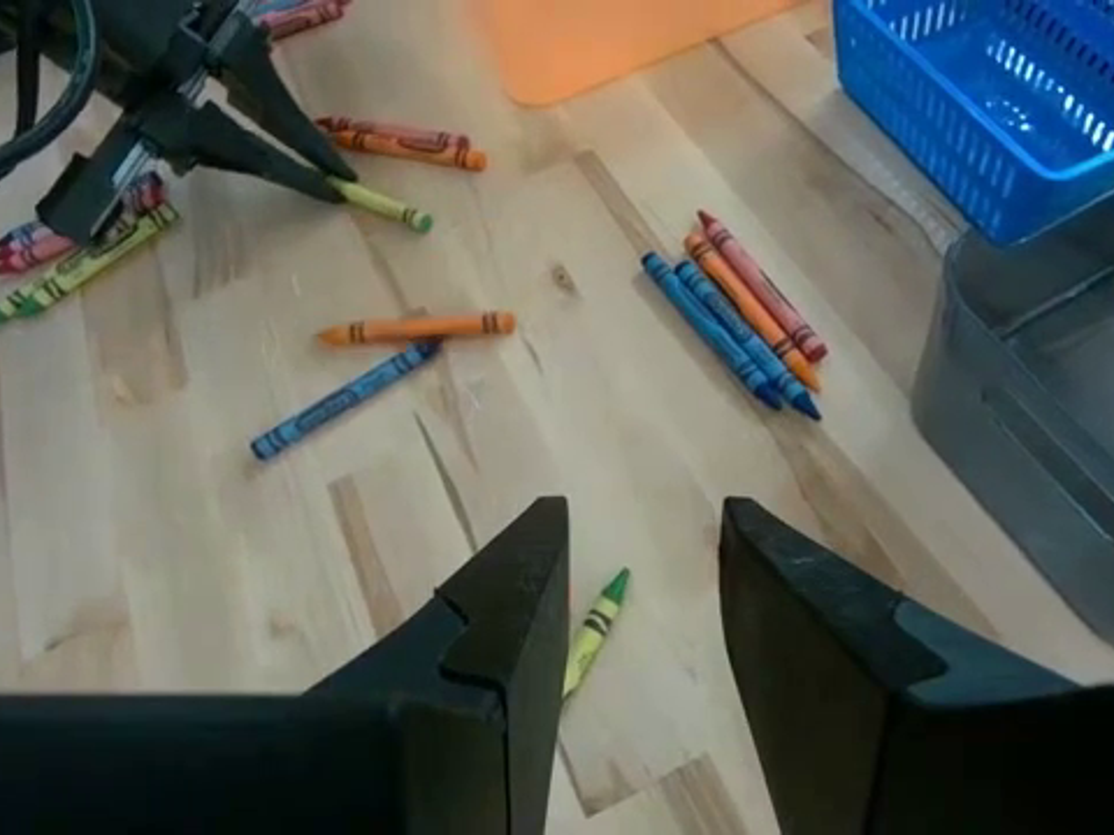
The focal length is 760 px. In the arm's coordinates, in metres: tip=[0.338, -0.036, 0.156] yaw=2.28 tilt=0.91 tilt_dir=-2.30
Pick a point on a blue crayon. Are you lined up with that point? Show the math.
Blue crayon: at (655, 267)
Spot straight below the gripper: (706, 718)
Gap right in the picture ≈ -0.007 m
Gap up in the picture ≈ 0.182 m
Picture right, in the arm's axes = (cos(yaw), sin(yaw)) = (cos(2.28), sin(2.28)) = (-0.651, 0.759)
Picture up, in the arm's axes = (-sin(yaw), cos(yaw)) = (-0.759, -0.651)
Move = gap right * picture right + gap up * picture up = -0.007 * (-0.651, 0.759) + 0.182 * (-0.759, -0.651) = (-0.134, -0.124) m
Target = tip + move = (0.338, -0.036) + (-0.134, -0.124) = (0.204, -0.160) m
Length of the move = sqrt((-0.134)^2 + (-0.124)^2) = 0.183 m
Lined up (within 0.02 m)? 0.183 >= 0.02, so no
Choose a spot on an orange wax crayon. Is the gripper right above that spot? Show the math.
Orange wax crayon: at (367, 332)
Spot straight below the gripper: (706, 718)
Gap right in the picture ≈ -0.136 m
Gap up in the picture ≈ 0.160 m
Picture right, in the arm's axes = (cos(yaw), sin(yaw)) = (cos(2.28), sin(2.28)) = (-0.651, 0.759)
Picture up, in the arm's axes = (-sin(yaw), cos(yaw)) = (-0.759, -0.651)
Move = gap right * picture right + gap up * picture up = -0.136 * (-0.651, 0.759) + 0.160 * (-0.759, -0.651) = (-0.033, -0.207) m
Target = tip + move = (0.338, -0.036) + (-0.033, -0.207) = (0.305, -0.243) m
Length of the move = sqrt((-0.033)^2 + (-0.207)^2) = 0.210 m
Lined up (within 0.02 m)? 0.210 >= 0.02, so no
